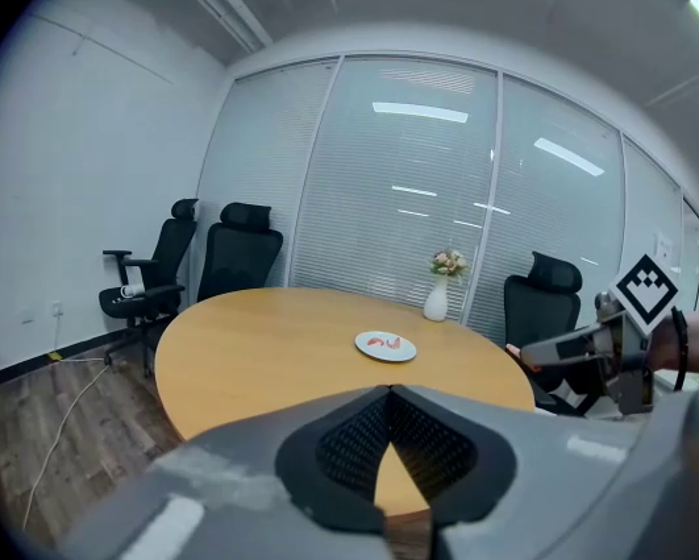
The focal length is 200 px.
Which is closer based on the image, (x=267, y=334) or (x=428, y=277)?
(x=267, y=334)

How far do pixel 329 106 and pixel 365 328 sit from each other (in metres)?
1.349

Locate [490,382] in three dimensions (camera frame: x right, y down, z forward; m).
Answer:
(0.298, 0.227, 0.335)

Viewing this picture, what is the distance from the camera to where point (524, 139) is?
0.730 metres

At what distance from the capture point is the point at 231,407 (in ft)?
0.726

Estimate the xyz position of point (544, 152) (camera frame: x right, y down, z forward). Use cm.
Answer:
(109.4, -76.5, 70.0)

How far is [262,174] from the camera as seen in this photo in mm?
1219

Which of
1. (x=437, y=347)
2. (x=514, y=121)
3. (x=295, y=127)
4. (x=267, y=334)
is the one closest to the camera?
(x=267, y=334)

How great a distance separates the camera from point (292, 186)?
3.798 feet

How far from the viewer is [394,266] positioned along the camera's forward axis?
40.91 inches

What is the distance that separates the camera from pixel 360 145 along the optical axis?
1.020 m

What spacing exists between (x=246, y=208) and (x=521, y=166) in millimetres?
1625

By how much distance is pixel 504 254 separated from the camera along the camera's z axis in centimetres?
85.6

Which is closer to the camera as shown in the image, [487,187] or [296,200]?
[487,187]

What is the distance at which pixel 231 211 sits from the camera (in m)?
1.139

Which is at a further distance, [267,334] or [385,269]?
[385,269]

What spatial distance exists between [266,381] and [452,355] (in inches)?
17.43

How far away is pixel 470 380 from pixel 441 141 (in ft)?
3.764

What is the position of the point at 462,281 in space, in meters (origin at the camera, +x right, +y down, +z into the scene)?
(0.593, 0.006, 0.938)

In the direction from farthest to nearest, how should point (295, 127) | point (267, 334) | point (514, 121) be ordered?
point (295, 127)
point (514, 121)
point (267, 334)

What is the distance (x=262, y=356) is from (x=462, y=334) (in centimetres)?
65.1

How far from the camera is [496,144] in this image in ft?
2.584

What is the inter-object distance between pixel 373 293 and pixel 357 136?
3.021ft
